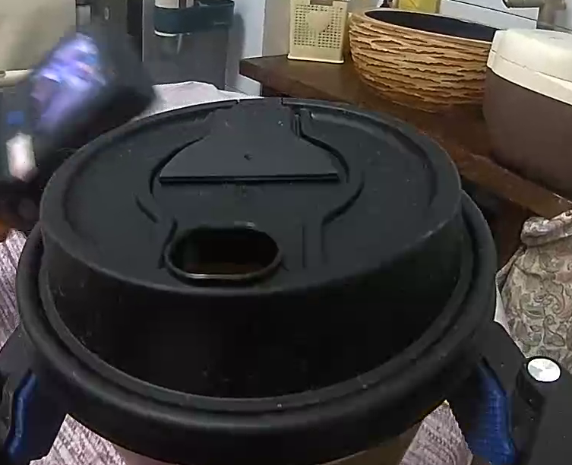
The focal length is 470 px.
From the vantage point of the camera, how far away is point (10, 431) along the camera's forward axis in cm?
7.1

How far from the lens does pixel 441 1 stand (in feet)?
3.434

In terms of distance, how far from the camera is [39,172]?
197 millimetres

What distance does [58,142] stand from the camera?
7.62 inches

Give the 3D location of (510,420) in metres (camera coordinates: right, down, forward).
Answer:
(0.042, 0.037, 0.077)

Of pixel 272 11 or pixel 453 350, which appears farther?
pixel 272 11

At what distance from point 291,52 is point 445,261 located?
1.069 m

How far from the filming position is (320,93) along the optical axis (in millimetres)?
849

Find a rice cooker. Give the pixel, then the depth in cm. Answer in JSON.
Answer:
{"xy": [563, 109], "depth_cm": 48.8}

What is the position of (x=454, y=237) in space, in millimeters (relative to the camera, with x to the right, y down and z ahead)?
(29, 2, 77)

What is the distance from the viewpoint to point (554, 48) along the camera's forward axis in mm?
479

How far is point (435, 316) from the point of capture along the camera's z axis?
75 millimetres

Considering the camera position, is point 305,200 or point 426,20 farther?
point 426,20

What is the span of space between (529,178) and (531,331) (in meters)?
0.225

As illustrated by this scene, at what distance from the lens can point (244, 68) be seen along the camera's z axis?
102.5 centimetres

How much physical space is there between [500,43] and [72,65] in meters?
0.560

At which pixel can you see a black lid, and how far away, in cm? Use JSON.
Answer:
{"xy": [251, 238], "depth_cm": 7.1}

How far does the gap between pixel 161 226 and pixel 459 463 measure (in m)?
0.274

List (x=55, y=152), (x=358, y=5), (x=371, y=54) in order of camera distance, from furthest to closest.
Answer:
(x=358, y=5)
(x=371, y=54)
(x=55, y=152)

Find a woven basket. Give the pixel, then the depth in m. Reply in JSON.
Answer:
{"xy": [418, 64], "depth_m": 0.713}
